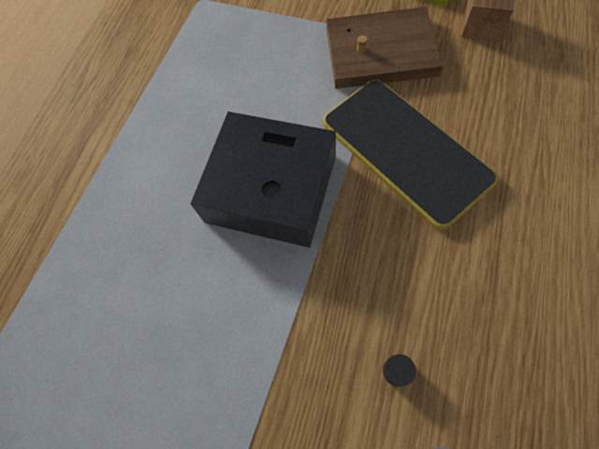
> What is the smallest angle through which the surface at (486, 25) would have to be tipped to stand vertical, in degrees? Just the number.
0
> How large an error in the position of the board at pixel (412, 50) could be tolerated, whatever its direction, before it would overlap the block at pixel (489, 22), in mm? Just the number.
31
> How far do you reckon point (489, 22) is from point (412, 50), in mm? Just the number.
76
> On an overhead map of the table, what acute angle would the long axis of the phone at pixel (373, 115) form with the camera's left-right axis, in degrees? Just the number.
50
